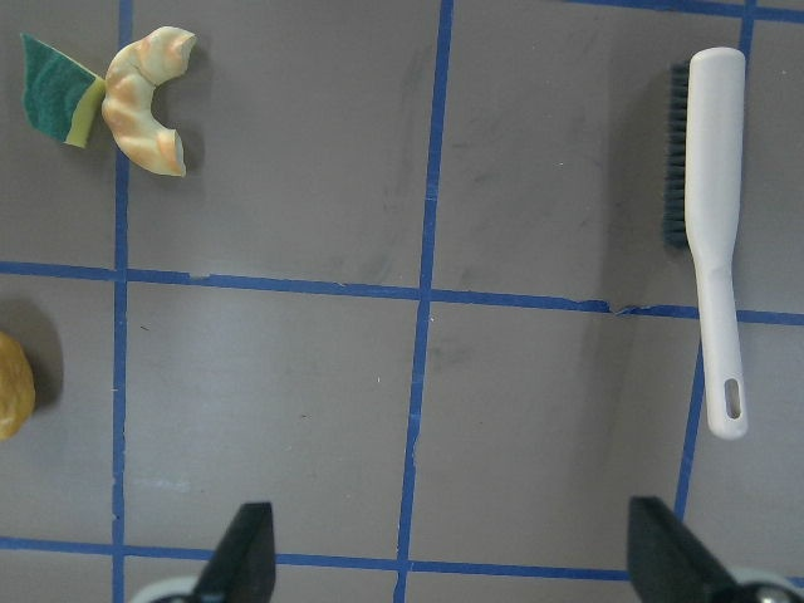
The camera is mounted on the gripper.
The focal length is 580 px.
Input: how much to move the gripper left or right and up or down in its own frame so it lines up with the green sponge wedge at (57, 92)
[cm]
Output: 26.6 to the left and 18.2 up
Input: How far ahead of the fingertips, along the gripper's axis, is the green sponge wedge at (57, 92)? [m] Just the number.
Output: 0.277
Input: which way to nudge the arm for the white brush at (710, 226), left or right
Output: right
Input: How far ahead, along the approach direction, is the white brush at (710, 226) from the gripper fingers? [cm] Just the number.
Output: 26.7
